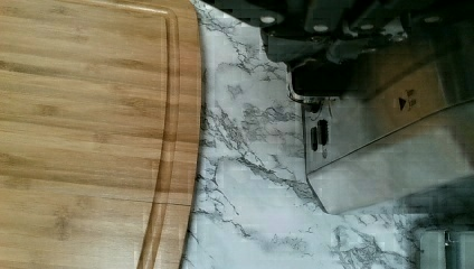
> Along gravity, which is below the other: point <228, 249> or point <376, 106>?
point <228, 249>
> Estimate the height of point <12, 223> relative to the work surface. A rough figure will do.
20 millimeters
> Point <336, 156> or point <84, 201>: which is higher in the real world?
point <336, 156>
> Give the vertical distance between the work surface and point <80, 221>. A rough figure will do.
20 millimeters
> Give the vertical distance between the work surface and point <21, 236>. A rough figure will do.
20 millimeters
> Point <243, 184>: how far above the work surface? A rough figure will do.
0 millimeters
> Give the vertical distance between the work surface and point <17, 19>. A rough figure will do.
20 millimeters
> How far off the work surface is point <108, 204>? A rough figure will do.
19 millimeters
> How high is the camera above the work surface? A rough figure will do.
263 millimeters
